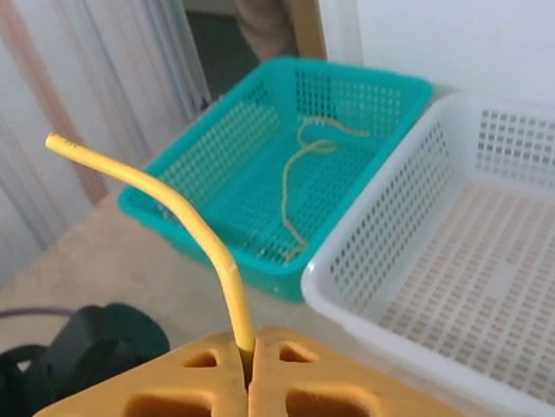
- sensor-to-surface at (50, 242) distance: 85.2 centimeters
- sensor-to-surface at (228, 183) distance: 77.8 centimeters
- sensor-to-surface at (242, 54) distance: 273.9 centimeters
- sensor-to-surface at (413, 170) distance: 63.0 centimeters
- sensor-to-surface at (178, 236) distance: 59.0 centimeters
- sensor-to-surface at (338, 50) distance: 85.6 centimeters
